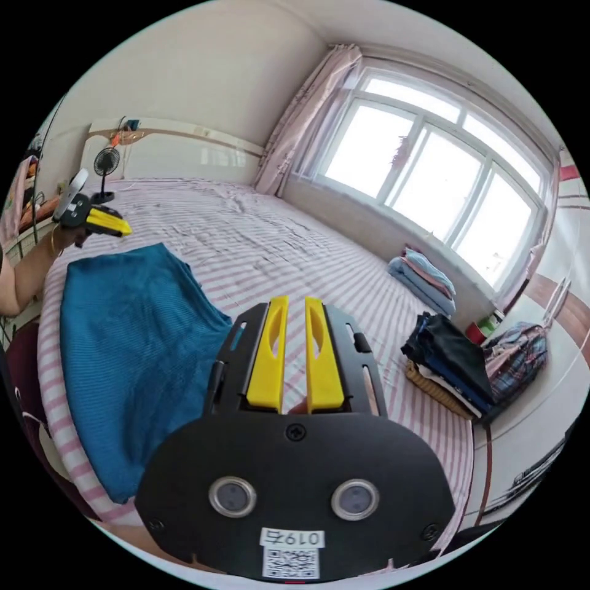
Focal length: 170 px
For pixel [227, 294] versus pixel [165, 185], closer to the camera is pixel [227, 294].
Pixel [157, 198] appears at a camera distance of 0.806 meters.
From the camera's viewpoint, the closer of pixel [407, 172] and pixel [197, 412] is pixel [197, 412].
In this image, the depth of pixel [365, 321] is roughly 0.612 meters.
